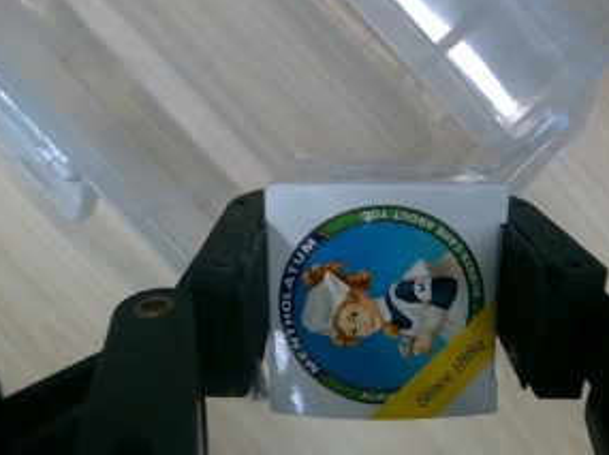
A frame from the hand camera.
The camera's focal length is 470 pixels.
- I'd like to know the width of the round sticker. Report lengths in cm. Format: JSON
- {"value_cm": 3.6}
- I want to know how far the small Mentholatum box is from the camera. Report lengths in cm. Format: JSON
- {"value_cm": 8.0}
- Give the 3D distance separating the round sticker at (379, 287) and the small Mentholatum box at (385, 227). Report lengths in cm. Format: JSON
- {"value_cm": 1.1}
